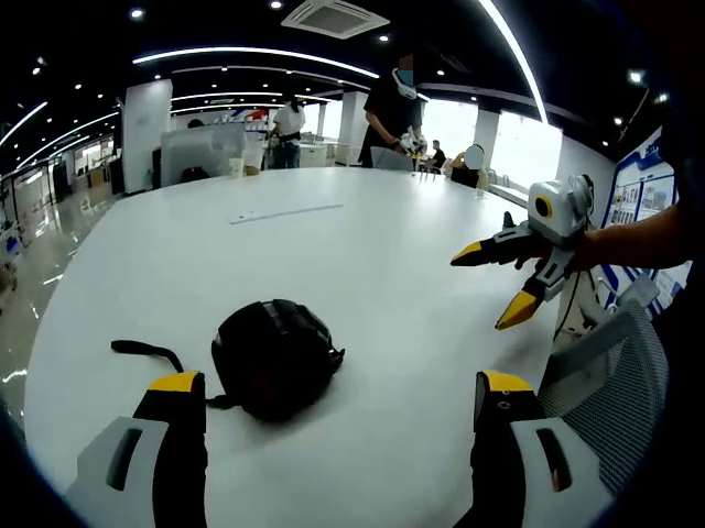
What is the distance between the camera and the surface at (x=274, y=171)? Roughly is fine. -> Around 1.02 m.
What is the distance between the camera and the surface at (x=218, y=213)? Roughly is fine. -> Around 0.50 m.
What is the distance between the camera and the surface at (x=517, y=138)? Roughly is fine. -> Around 3.33 m.
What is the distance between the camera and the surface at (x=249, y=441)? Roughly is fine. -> Around 0.13 m.
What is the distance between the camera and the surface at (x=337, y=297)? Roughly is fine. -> Around 0.30 m.
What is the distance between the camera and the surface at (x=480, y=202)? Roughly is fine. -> Around 1.07 m.
